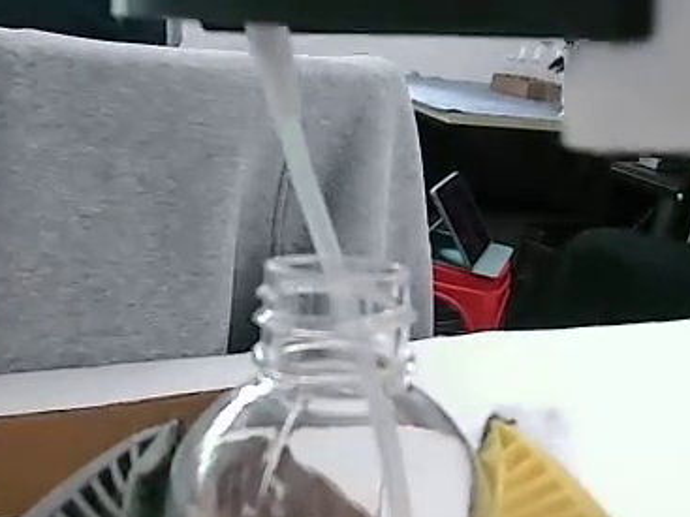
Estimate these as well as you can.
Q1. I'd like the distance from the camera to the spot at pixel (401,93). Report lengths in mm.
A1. 620 mm.

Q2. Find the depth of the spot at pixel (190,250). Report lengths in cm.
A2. 54.6 cm.

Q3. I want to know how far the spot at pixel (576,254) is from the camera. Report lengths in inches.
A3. 80.4 in.

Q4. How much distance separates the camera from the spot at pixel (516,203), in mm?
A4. 2456 mm.

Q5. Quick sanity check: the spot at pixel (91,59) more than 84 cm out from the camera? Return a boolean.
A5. False

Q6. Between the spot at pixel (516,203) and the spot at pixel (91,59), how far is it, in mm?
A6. 2077 mm.

